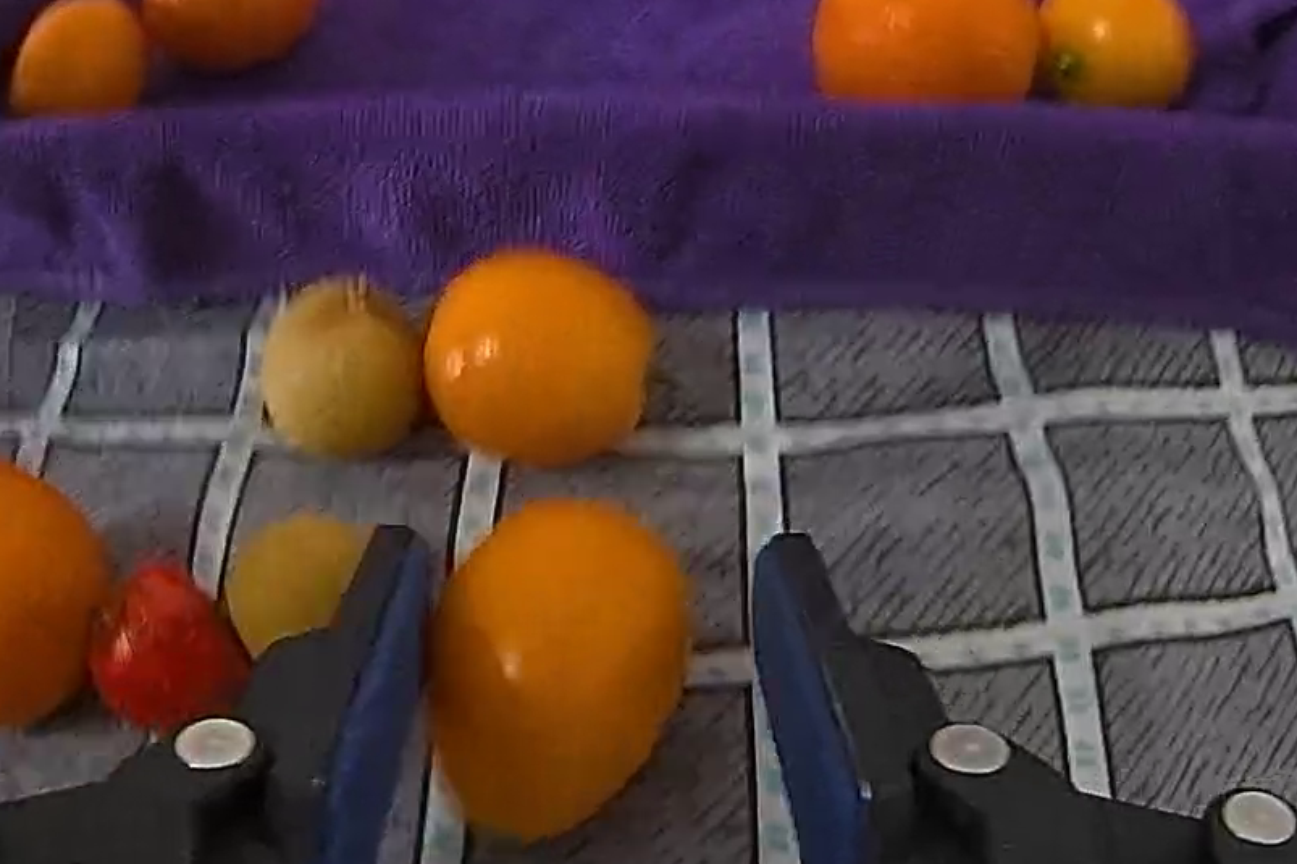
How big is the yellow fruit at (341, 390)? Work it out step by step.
Physical size ≈ 2.7 cm
Opposite edges: (341, 280), (341, 457)
Size in the image = 457 - 280 = 177 px
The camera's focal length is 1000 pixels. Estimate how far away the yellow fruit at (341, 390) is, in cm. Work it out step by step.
Distance from the camera = focal length * physical size / size in the image = 1000 * 2.7 / 177 = 15.3 cm
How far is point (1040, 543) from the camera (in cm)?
13.4
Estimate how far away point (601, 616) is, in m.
0.10
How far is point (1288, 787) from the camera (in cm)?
10.2
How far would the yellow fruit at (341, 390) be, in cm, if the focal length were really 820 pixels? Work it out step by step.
Distance from the camera = focal length * physical size / size in the image = 820 * 2.7 / 177 = 12.5 cm
